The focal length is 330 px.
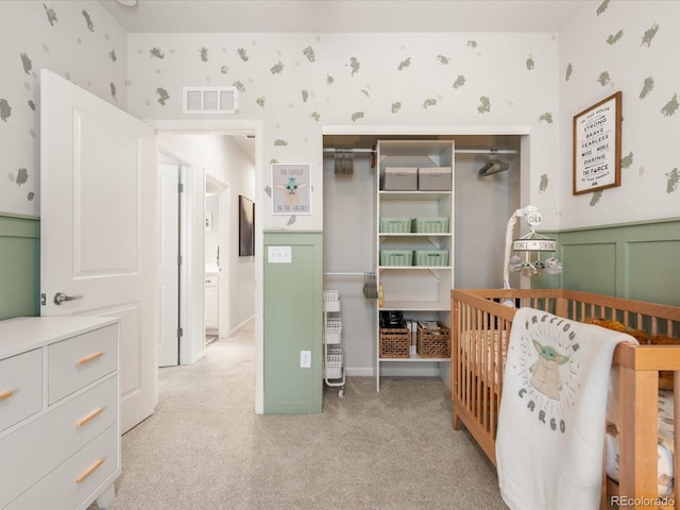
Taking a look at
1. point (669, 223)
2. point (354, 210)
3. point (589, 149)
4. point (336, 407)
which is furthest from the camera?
point (354, 210)

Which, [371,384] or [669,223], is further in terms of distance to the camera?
[371,384]

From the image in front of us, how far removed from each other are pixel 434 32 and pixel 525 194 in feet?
4.16

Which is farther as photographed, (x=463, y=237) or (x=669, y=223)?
(x=463, y=237)

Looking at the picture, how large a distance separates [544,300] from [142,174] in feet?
8.99

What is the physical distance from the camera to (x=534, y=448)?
3.59ft

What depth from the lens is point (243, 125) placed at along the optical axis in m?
2.18

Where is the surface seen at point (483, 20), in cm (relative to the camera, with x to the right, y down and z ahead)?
(92, -149, 208)

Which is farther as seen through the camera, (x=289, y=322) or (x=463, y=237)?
(x=463, y=237)

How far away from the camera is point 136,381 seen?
2.07 m

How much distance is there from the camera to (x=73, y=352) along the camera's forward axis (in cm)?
117

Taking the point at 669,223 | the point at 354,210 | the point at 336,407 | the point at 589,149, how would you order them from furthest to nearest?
1. the point at 354,210
2. the point at 336,407
3. the point at 589,149
4. the point at 669,223

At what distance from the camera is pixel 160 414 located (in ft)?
7.19

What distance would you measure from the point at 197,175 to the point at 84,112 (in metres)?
1.62

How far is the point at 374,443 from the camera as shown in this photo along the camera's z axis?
71.9 inches

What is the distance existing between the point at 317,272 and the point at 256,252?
0.44 meters

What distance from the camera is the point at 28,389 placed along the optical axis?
3.29 ft

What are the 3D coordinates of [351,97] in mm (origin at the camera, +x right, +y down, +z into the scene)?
(75, -1068, 2209)

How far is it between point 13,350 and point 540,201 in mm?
2706

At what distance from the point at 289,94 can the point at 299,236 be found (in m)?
0.96

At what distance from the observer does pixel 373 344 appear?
282 cm

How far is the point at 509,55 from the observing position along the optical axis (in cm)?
220

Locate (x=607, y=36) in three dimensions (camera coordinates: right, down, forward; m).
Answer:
(1.47, -1.20, 1.79)
